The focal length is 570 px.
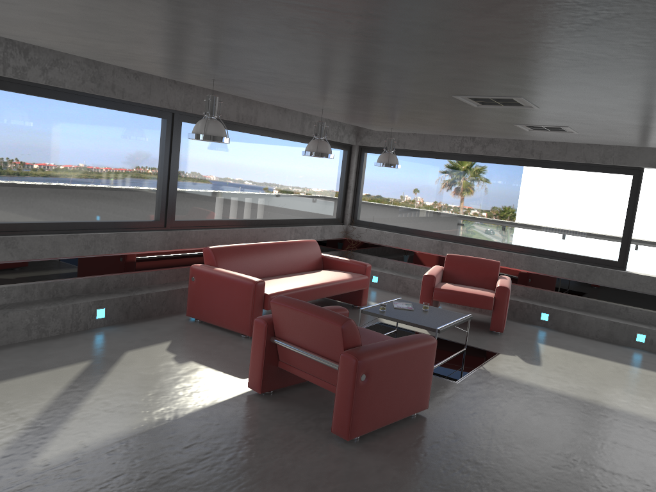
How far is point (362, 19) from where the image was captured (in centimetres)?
267

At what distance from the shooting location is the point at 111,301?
620 cm

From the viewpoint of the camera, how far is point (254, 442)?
395cm

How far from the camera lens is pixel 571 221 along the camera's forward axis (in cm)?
867

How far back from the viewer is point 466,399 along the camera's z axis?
17.1ft

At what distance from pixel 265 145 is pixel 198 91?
65.6 inches

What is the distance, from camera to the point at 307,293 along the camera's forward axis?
6.86m

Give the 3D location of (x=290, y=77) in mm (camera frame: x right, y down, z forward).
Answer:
(-304, -1369, 4607)

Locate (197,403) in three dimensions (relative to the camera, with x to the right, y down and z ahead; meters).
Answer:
(-1.03, 1.24, 4.49)

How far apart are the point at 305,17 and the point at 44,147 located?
4114 mm

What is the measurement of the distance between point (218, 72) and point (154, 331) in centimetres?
294

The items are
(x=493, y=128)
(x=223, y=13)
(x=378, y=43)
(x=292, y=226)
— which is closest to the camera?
(x=223, y=13)

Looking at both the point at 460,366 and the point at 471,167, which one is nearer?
the point at 460,366

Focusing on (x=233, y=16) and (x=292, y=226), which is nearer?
(x=233, y=16)

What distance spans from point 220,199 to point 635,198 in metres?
5.92

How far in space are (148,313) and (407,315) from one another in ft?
9.88

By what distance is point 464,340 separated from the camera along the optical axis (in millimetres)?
7188

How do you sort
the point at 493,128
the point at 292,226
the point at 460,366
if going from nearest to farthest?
the point at 460,366
the point at 493,128
the point at 292,226

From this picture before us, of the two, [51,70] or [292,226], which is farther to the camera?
[292,226]

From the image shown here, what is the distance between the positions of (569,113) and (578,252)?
4274 mm

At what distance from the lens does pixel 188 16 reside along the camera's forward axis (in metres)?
2.98

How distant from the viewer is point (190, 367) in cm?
524

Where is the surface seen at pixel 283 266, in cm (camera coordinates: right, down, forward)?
(-61, 27, 774)
